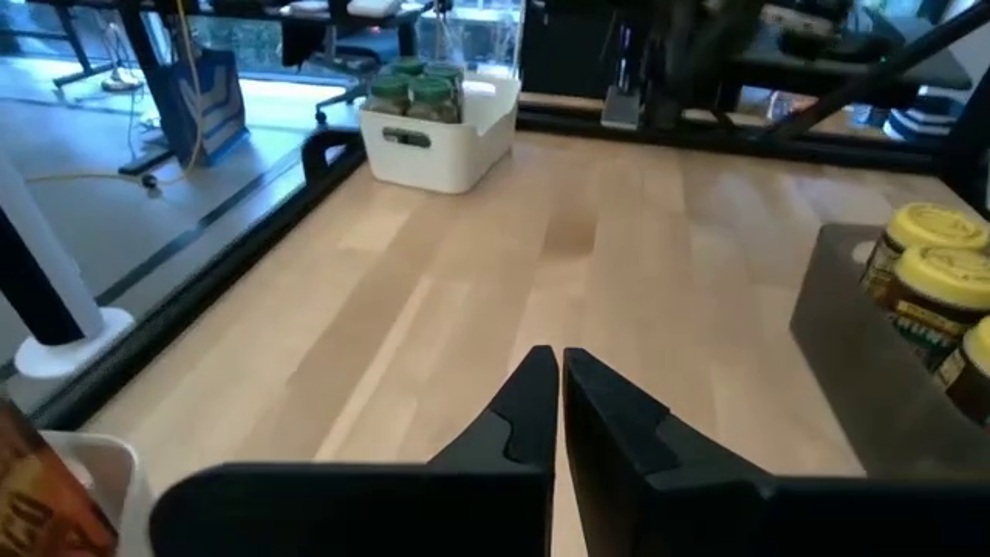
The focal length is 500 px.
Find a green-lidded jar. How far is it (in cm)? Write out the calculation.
Location: (430, 107)
Opposite edges: (432, 120), (437, 78)
Span in the image = sqrt((437 - 432)^2 + (120 - 78)^2) = 42 px
True span: about 4.3 cm
Distance = focal length * true span / span in the image = 500 * 4.3 / 42 = 51.2 cm
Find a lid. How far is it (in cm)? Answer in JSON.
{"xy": [947, 271], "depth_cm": 26.4}
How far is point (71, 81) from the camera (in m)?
3.324
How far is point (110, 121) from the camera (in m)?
3.038
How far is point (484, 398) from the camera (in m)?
0.334
